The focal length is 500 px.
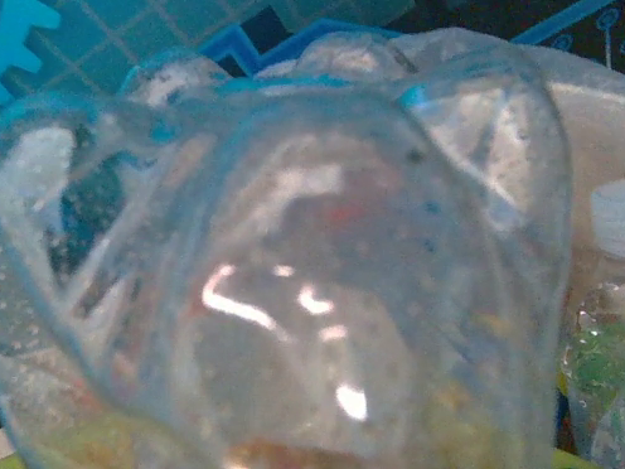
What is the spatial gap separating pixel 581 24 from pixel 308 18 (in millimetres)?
228

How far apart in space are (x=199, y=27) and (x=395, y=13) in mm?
142

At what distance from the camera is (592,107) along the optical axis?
0.588ft

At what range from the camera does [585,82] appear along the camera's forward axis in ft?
0.593

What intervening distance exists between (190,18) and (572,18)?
0.300 meters

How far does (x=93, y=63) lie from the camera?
13.29 inches

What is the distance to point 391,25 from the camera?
1.217ft

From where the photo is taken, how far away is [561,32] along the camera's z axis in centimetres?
41.1

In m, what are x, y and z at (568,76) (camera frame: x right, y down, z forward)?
(0.093, -0.058, 0.185)

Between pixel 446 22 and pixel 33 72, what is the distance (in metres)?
0.304

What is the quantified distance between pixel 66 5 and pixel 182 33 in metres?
0.075

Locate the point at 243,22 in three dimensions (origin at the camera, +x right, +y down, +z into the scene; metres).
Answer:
(-0.048, -0.149, 0.342)

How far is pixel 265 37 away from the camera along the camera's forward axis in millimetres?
354

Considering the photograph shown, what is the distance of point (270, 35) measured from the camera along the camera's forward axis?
35.4cm

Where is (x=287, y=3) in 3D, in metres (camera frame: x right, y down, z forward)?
(-0.017, -0.160, 0.340)

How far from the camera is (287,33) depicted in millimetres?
357

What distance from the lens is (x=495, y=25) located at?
0.393 meters
